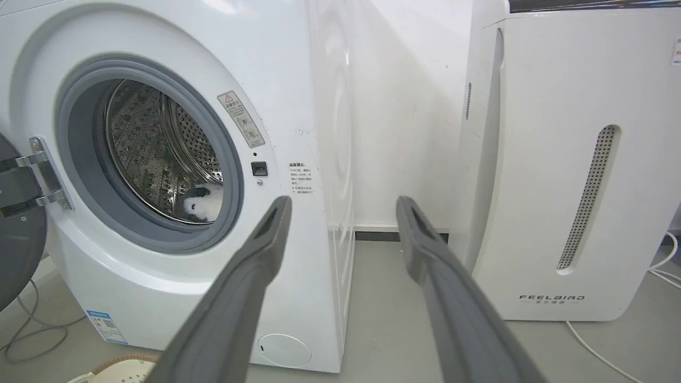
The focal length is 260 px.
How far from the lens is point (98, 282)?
21.20 inches

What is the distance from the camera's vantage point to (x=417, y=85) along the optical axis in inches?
30.67

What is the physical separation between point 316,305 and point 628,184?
61.1 centimetres

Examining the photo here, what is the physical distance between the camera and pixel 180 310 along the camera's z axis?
0.53 m

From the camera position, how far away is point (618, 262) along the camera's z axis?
531mm

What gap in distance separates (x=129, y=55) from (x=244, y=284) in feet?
1.45

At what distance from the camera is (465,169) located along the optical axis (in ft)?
2.03

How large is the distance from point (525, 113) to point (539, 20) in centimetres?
13.9

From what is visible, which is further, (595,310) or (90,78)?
(595,310)

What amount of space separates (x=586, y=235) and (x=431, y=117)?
482mm

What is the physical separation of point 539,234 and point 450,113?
1.401ft

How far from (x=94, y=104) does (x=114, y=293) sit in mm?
390

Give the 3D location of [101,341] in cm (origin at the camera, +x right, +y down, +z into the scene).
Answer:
(-64.7, 41.4, 68.1)

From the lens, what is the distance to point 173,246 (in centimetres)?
48.7

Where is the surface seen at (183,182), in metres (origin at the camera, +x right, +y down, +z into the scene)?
(-0.395, -0.017, 0.664)

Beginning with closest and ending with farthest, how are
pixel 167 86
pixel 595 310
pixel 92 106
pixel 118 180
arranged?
pixel 167 86, pixel 92 106, pixel 118 180, pixel 595 310

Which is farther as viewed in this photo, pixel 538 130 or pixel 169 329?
pixel 169 329

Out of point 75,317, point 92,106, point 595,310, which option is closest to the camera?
point 92,106

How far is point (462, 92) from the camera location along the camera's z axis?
0.77 m

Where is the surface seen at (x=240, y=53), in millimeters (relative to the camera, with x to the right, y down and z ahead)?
(-119, -164, 314)

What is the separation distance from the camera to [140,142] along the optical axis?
0.57 m

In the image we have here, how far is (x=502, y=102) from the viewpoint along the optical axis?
448mm

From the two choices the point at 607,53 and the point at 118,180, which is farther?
the point at 118,180
